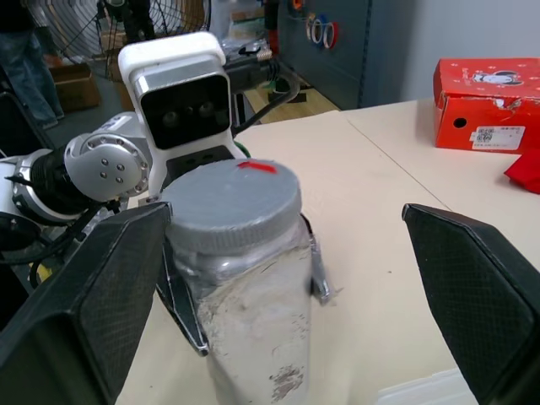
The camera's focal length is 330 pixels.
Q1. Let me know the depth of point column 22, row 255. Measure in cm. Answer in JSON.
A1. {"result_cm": 29.4}

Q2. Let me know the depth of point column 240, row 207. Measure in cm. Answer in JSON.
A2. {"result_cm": 10.4}

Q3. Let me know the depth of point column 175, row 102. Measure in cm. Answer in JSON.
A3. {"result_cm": 14.3}

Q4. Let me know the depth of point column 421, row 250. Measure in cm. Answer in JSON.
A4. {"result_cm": 9.2}

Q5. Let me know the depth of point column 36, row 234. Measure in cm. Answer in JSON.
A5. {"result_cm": 27.8}

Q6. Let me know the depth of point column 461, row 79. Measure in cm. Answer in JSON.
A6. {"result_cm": 51.6}

